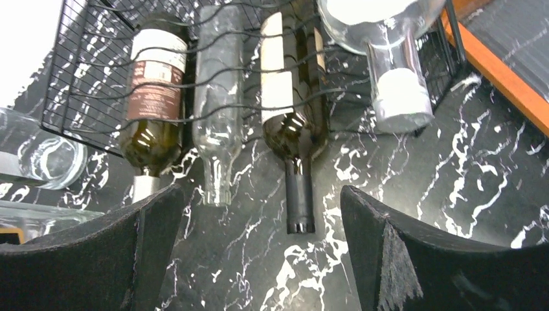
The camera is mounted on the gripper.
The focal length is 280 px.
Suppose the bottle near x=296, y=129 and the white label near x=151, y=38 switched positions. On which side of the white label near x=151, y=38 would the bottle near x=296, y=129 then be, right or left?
left
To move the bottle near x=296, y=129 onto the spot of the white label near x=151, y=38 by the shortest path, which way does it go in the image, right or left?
left
